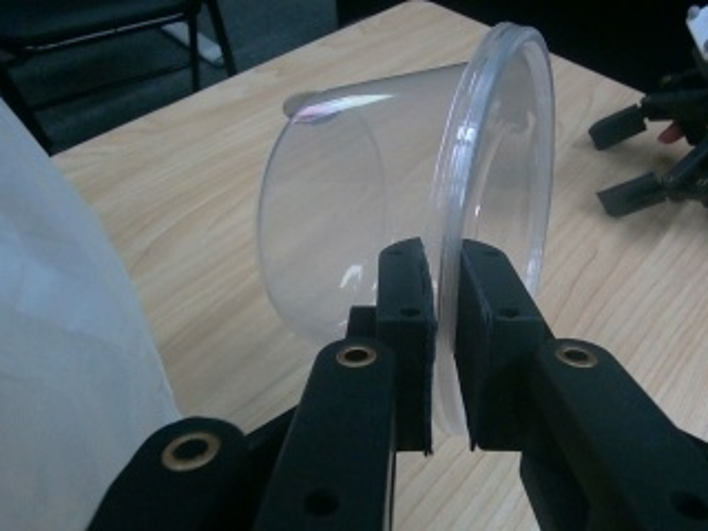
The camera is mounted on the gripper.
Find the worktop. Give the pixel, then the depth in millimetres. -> (700, 321), 282 millimetres
